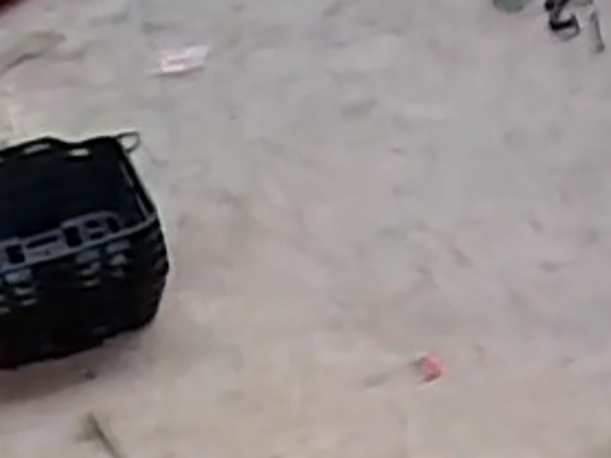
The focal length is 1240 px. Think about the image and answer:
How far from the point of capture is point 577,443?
165.4 centimetres

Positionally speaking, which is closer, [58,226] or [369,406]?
[369,406]

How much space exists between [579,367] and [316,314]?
0.400 meters

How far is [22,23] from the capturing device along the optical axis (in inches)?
106.88

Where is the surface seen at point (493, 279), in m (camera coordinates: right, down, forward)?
(0.295, 0.079, 1.935)

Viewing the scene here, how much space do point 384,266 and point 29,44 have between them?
1.066 m

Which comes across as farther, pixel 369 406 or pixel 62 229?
pixel 62 229

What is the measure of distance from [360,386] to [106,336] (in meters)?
0.406

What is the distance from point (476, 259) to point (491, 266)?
0.028 meters

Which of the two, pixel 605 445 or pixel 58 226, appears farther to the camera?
pixel 58 226

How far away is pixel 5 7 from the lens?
2.756 m

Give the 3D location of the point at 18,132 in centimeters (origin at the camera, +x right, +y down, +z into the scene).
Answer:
(-55.2, -18.4, 242.9)

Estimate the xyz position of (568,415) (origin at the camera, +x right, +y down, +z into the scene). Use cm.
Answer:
(36.4, 25.7, 169.7)

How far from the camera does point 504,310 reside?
73.86 inches

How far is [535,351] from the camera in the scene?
179.3 centimetres

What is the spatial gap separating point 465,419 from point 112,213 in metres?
0.630

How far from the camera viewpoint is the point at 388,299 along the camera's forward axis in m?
1.910

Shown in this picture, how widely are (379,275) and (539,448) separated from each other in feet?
1.390

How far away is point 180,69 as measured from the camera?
99.14 inches

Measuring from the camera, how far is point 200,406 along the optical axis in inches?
69.72

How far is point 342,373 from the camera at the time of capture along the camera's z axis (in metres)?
1.769
